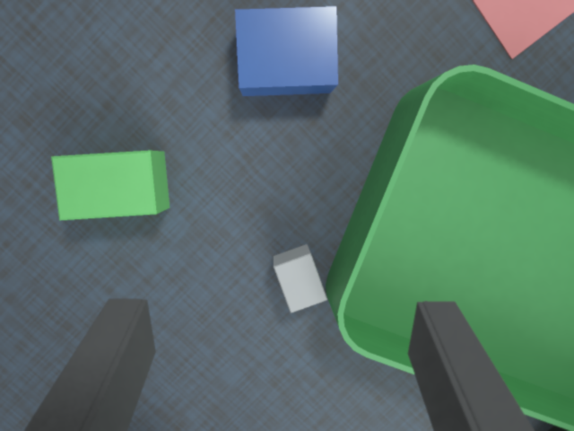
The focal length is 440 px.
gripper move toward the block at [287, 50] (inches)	right 0; up 1; forward 9
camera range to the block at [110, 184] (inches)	12
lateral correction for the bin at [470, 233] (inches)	right 6
